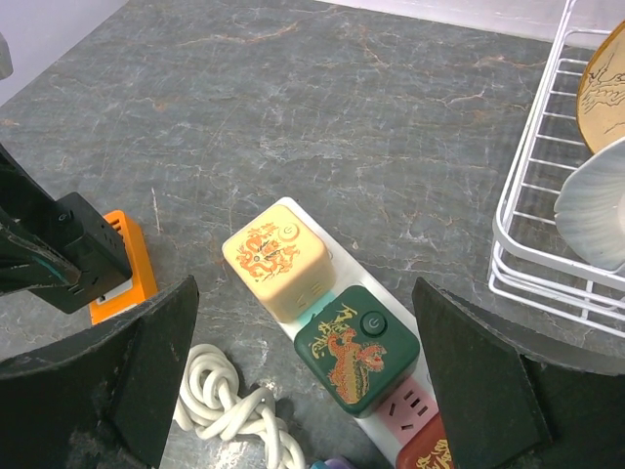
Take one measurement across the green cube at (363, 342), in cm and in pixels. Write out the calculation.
Physical size: about 5.6 cm
Edges: (322, 384), (393, 313)
Apparent size = sqrt((393 - 322)^2 + (384 - 313)^2) = 100 px
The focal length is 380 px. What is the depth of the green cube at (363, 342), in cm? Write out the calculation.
Distance = focal length * physical size / apparent size = 380 * 5.6 / 100 = 21.3 cm
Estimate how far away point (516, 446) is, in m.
0.075
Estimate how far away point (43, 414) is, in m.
0.065
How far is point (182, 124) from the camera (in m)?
0.470
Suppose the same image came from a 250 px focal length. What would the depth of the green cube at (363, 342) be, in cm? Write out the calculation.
Distance = focal length * physical size / apparent size = 250 * 5.6 / 100 = 14.0 cm
